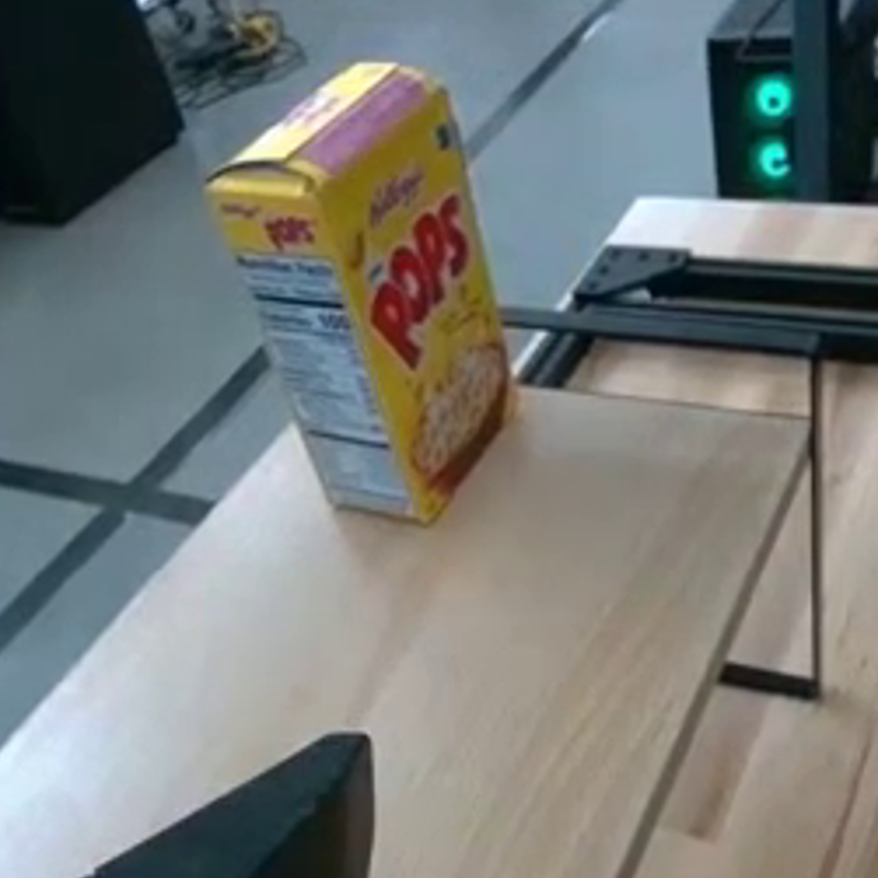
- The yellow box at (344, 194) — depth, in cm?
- Somewhere near 31.3 cm.
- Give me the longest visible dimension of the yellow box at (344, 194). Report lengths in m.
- I make the yellow box at (344, 194) about 0.130 m.
